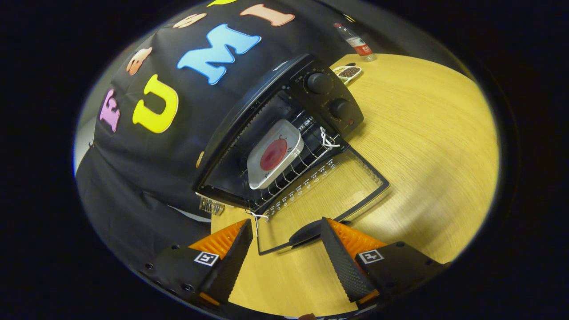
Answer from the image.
**Question:** The black toaster oven at 311,95: less than 9 centimetres from camera?
**Answer:** no

**Question:** distance from camera to the spot at pixel 330,140?
**Answer:** Its depth is about 22.7 centimetres.

**Question:** I need the actual distance from the white square plate at 275,153 to the spot at pixel 309,184, not the on-screen one.
**Answer:** I'd say 9.4 centimetres.

**Question:** The white square plate at 275,153 is how far from the camera?
**Answer:** About 27.9 centimetres from the camera.

